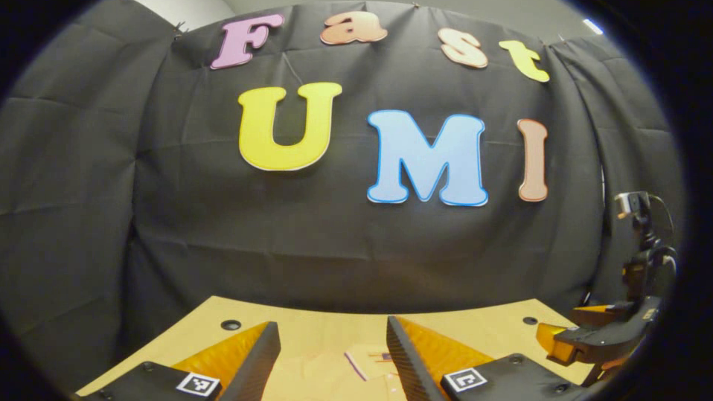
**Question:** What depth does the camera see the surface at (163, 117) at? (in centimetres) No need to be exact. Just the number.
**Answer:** 72

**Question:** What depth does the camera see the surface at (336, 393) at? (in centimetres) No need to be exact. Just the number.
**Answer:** 33

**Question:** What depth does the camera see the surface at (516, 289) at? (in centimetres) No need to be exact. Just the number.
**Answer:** 70

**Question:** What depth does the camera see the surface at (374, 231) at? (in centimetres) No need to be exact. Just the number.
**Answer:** 71

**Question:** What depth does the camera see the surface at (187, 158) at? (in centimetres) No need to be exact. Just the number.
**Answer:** 72

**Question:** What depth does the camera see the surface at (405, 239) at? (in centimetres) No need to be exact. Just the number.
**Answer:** 71

